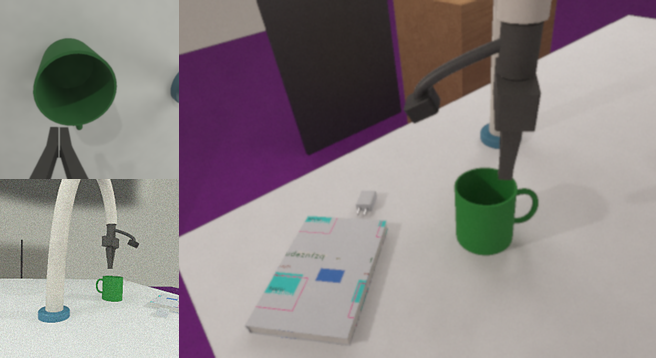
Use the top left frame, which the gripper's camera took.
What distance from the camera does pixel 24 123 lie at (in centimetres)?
27.5

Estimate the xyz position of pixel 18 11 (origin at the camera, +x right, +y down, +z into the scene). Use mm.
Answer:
(-105, -122, 179)

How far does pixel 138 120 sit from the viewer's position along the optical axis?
337 millimetres

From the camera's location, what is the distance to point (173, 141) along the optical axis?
1.453 ft

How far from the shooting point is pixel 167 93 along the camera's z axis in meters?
0.321

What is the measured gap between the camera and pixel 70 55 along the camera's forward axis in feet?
0.745

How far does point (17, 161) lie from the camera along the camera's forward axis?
12.95 inches

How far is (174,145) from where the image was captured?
1.517 feet

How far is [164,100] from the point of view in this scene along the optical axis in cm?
32.9

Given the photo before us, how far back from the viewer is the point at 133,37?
24.0 centimetres

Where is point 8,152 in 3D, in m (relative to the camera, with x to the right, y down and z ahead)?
(-0.206, 0.169, 0.307)
